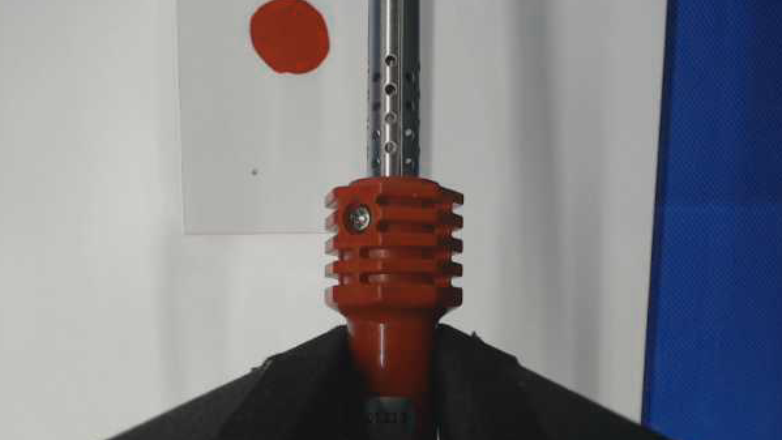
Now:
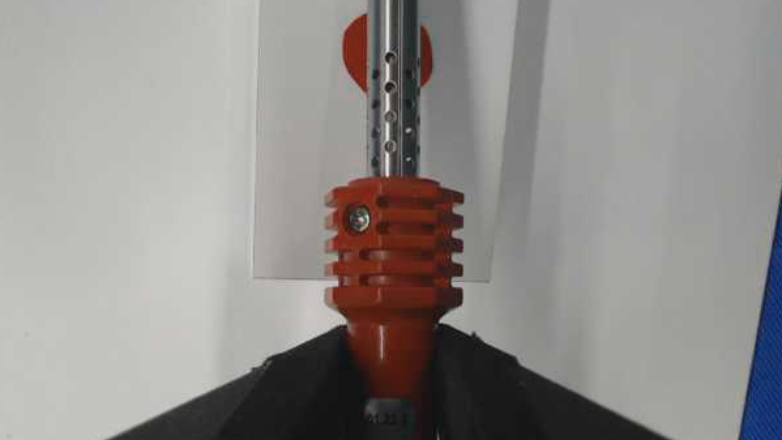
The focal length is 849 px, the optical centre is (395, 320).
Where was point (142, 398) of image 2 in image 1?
[95, 355]
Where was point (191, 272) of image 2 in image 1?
[133, 238]
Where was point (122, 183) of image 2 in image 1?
[68, 160]
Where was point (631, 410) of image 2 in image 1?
[541, 354]
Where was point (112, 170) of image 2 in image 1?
[59, 149]
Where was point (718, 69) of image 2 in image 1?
[590, 44]
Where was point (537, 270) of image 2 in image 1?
hidden
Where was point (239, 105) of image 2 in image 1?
[168, 88]
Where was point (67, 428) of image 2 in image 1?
[28, 384]
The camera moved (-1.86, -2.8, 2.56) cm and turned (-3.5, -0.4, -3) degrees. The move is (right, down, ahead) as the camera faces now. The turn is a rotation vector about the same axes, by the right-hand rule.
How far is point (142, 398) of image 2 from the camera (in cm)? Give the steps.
Same point in image 1: (95, 355)
Lens distortion: small
With the camera's turn undone = (95, 355) rotated by (3.5, 0.4, 3) degrees = (102, 288)
Disparity in y = 288 - 398 = -110 px
Pixels from centre = 288 - 320 = -32 px
Depth = (focal length * move down - pixels from centre * move ahead) / disparity = (849 * (-2.8) - (-32) * 2.56) / (-110) = (-2377.2 - (-81.92)) / (-110) = -2295.28 / (-110) = 20.9 cm
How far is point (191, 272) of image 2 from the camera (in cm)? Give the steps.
Same point in image 1: (133, 238)
Lens distortion: small
With the camera's turn undone = (133, 238) rotated by (3.5, 0.4, 3) degrees = (143, 172)
Disparity in y = 172 - 272 = -100 px
Pixels from centre = 172 - 320 = -148 px
Depth = (focal length * move down - pixels from centre * move ahead) / disparity = (849 * (-2.8) - (-148) * 2.56) / (-100) = (-2377.2 - (-378.88)) / (-100) = -1998.32 / (-100) = 20.0 cm
